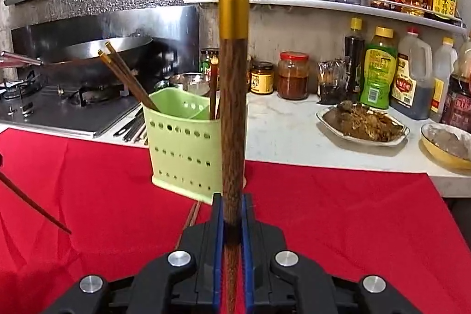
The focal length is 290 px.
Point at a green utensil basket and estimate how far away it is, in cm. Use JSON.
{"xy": [184, 142], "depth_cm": 37.4}
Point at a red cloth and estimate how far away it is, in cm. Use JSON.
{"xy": [5, 263], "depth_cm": 25.5}
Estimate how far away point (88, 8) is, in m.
0.879
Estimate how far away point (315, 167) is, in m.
0.482
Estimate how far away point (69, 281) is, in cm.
25.6
